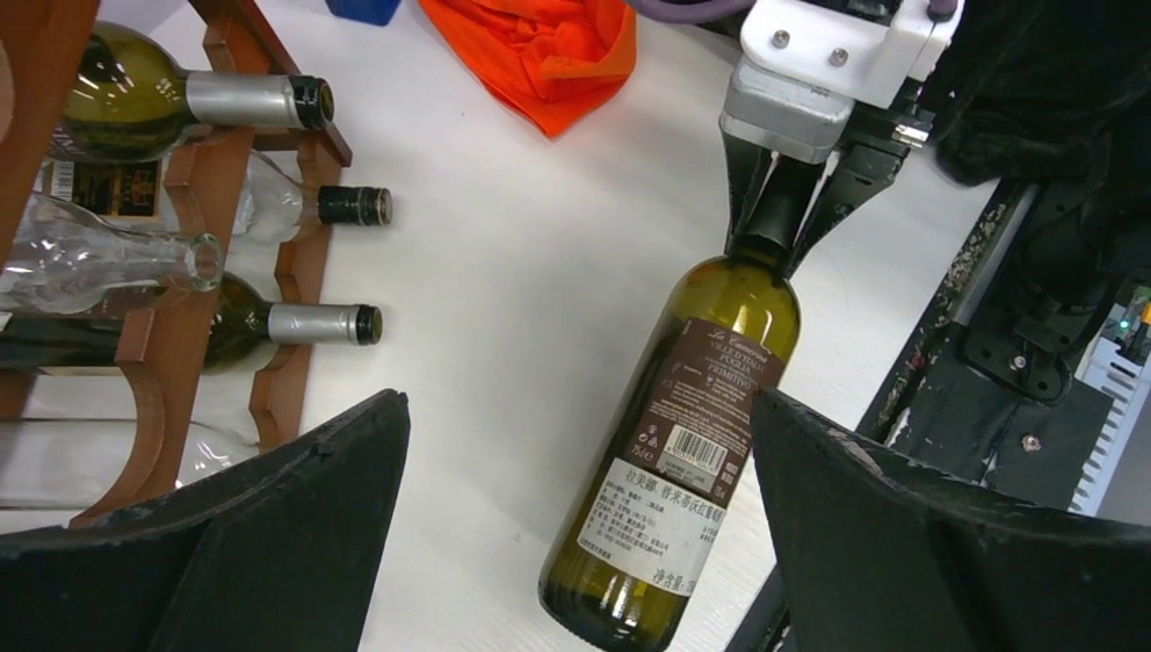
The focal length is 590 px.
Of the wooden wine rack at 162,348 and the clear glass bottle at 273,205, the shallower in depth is the wooden wine rack.
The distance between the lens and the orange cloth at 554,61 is 0.434 m.
